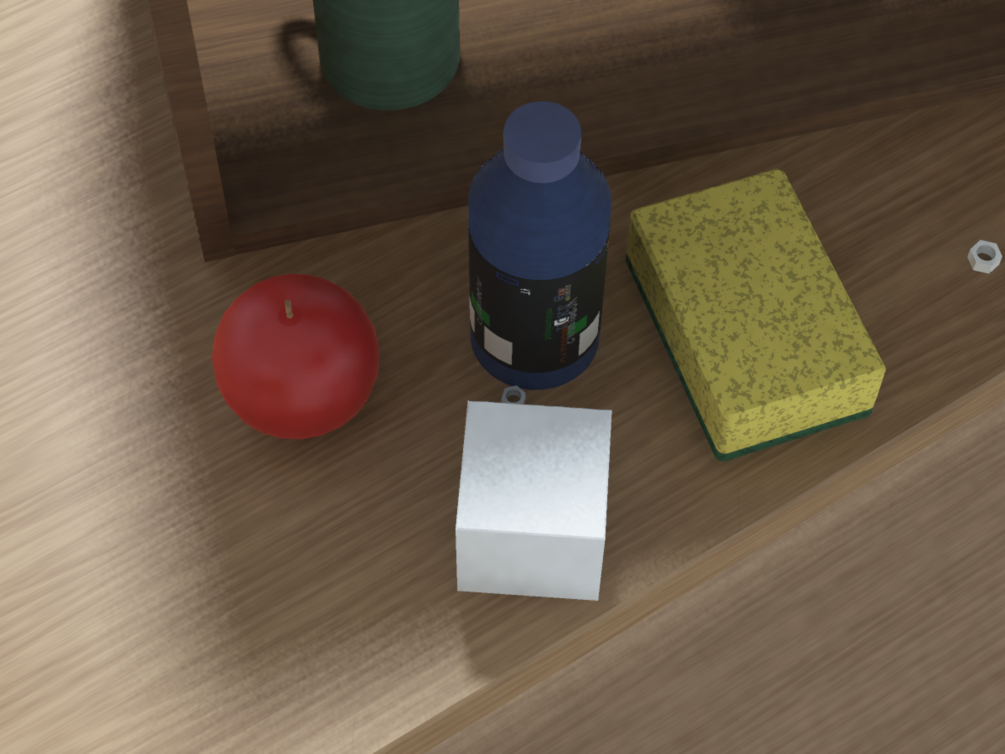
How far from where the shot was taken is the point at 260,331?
32.99 inches

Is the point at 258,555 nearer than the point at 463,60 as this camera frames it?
Yes

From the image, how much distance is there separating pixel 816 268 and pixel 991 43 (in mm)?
180

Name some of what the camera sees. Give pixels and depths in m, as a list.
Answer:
- bottle [538,251]: 0.807 m
- sponge [752,314]: 0.873 m

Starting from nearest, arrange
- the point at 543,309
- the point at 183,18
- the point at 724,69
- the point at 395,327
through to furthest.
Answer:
the point at 183,18
the point at 543,309
the point at 395,327
the point at 724,69

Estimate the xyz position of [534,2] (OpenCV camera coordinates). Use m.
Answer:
(0.016, -0.184, 0.994)

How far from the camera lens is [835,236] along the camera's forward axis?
941 millimetres

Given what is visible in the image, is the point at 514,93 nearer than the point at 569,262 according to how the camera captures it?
No

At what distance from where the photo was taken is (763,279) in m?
0.88

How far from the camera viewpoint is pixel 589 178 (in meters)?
0.81

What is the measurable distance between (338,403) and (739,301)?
0.589 ft

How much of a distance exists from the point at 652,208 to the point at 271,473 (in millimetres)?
205

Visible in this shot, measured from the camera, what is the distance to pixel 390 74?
3.072 ft

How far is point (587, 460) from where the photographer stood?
0.81 metres

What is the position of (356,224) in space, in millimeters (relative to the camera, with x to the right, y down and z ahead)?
(-68, -71, 939)

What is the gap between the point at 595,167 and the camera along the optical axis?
0.83 m

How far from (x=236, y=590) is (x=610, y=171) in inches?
10.61

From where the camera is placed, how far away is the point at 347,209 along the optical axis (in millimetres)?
930
